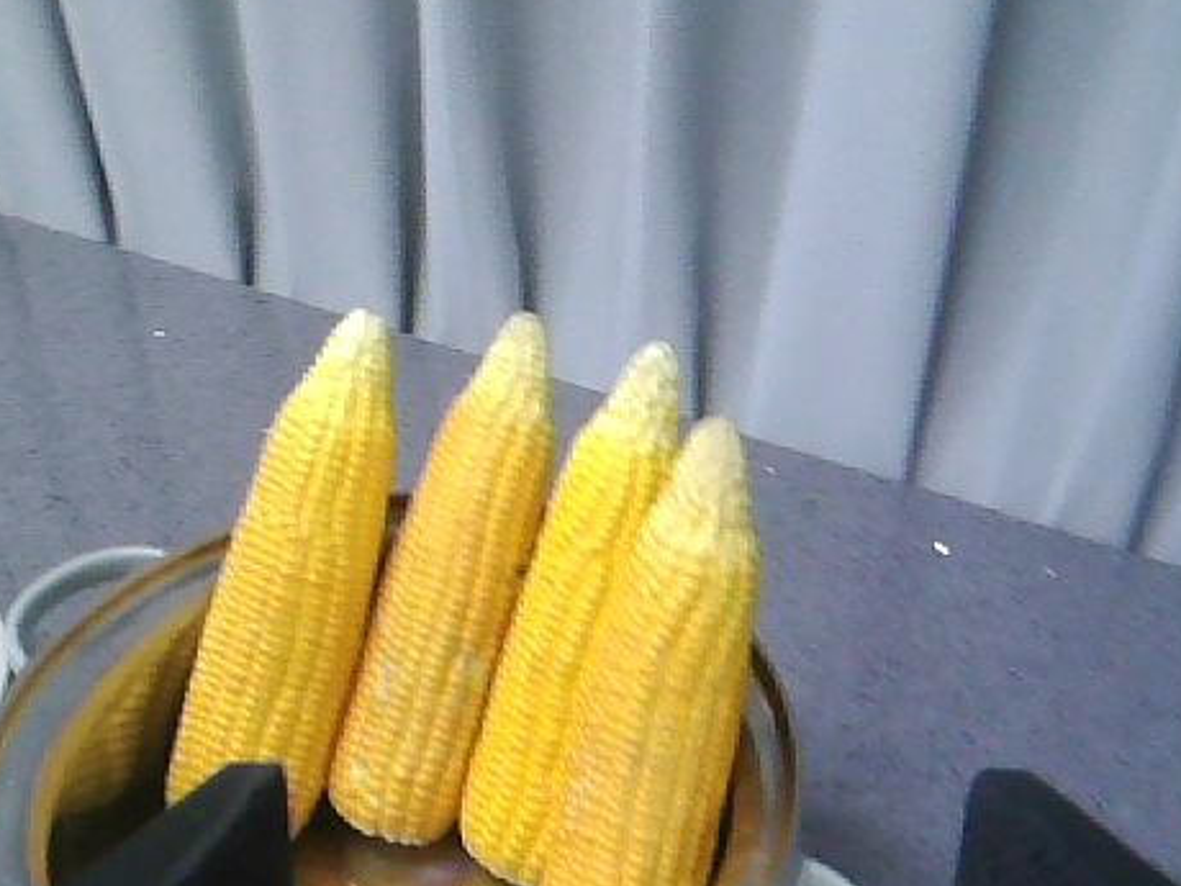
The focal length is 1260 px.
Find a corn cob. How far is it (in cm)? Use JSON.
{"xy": [668, 658], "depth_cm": 36.0}
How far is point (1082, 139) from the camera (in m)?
0.609
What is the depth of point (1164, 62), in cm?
57.1
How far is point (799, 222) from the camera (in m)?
0.672
